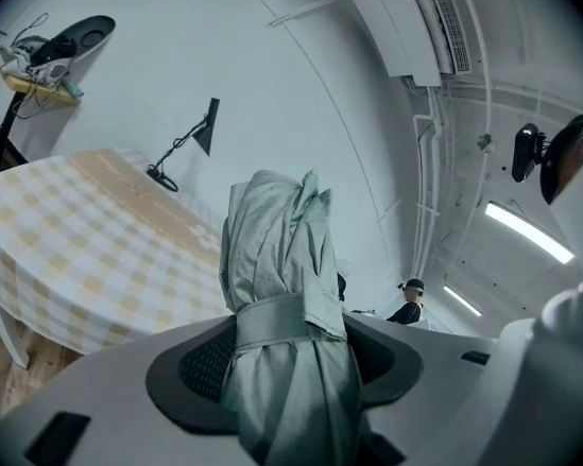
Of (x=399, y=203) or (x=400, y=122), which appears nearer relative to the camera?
(x=400, y=122)

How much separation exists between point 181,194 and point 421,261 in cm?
438.0

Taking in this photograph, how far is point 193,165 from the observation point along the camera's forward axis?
0.964 m

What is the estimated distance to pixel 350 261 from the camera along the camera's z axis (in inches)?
96.76

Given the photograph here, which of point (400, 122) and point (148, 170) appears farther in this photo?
point (400, 122)

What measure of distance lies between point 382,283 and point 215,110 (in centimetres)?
458.5

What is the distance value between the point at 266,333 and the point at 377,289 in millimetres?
4523

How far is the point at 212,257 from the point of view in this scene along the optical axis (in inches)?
23.62

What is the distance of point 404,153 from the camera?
6.216 ft

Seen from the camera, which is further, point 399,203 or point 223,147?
point 399,203

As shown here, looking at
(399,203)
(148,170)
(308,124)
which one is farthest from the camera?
(399,203)

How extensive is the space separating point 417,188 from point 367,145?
1.715 m

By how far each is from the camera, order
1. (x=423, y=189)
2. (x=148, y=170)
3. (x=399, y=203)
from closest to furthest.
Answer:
1. (x=148, y=170)
2. (x=423, y=189)
3. (x=399, y=203)

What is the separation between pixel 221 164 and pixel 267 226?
46.18 inches

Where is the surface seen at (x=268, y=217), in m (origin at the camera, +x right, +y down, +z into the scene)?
(-0.016, -0.011, 0.112)

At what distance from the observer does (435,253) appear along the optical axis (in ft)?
10.567

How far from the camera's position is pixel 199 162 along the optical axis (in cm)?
97.6

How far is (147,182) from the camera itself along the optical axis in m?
0.558

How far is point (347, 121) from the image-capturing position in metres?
1.344

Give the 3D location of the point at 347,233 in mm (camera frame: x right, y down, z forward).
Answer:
(754, -1, 2088)

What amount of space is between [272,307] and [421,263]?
4.393 m

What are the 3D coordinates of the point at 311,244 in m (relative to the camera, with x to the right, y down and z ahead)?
(0.014, 0.008, 0.107)

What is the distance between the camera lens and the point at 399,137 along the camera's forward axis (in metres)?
1.732
